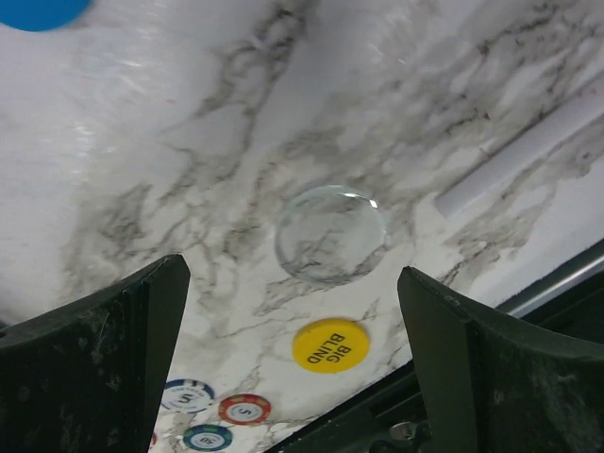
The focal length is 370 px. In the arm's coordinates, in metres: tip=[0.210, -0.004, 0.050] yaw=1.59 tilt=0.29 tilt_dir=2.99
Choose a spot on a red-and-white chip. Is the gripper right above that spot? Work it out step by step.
Red-and-white chip: pixel (240, 410)
Where the gripper would land: (289, 220)
Error right in the picture ≈ -0.045 m
Error up in the picture ≈ -0.169 m
Picture right, in the arm's axes = (cos(yaw), sin(yaw)) = (cos(1.59), sin(1.59)) = (-0.019, 1.000)
Picture up, in the arm's axes = (-sin(yaw), cos(yaw)) = (-1.000, -0.019)
Move = error right · picture right + error up · picture up = -0.045 · (-0.019, 1.000) + (-0.169) · (-1.000, -0.019) = (0.170, -0.042) m
New position = tip + move = (0.210, -0.004) + (0.170, -0.042) = (0.380, -0.046) m
Distance to move = √(0.170² + (-0.042)²) = 0.175 m
Lined up (within 0.02 m)? 0.175 ≥ 0.02, so no
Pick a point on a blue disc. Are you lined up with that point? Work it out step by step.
Blue disc: pixel (202, 438)
Where the gripper would land: (289, 220)
Error right in the picture ≈ -0.080 m
Error up in the picture ≈ -0.209 m
Picture right, in the arm's axes = (cos(yaw), sin(yaw)) = (cos(1.59), sin(1.59)) = (-0.019, 1.000)
Picture up, in the arm's axes = (-sin(yaw), cos(yaw)) = (-1.000, -0.019)
Move = error right · picture right + error up · picture up = -0.080 · (-0.019, 1.000) + (-0.209) · (-1.000, -0.019) = (0.211, -0.076) m
New position = tip + move = (0.210, -0.004) + (0.211, -0.076) = (0.421, -0.080) m
Distance to move = √(0.211² + (-0.076)²) = 0.224 m
Lined up (within 0.02 m)? 0.224 ≥ 0.02, so no
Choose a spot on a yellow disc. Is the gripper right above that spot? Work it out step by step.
Yellow disc: pixel (330, 344)
Where the gripper would land: (289, 220)
Error right in the picture ≈ 0.022 m
Error up in the picture ≈ -0.094 m
Picture right, in the arm's axes = (cos(yaw), sin(yaw)) = (cos(1.59), sin(1.59)) = (-0.019, 1.000)
Picture up, in the arm's axes = (-sin(yaw), cos(yaw)) = (-1.000, -0.019)
Move = error right · picture right + error up · picture up = 0.022 · (-0.019, 1.000) + (-0.094) · (-1.000, -0.019) = (0.094, 0.024) m
New position = tip + move = (0.210, -0.004) + (0.094, 0.024) = (0.304, 0.020) m
Distance to move = √(0.094² + 0.024²) = 0.097 m
Lined up (within 0.02 m)? 0.097 ≥ 0.02, so no
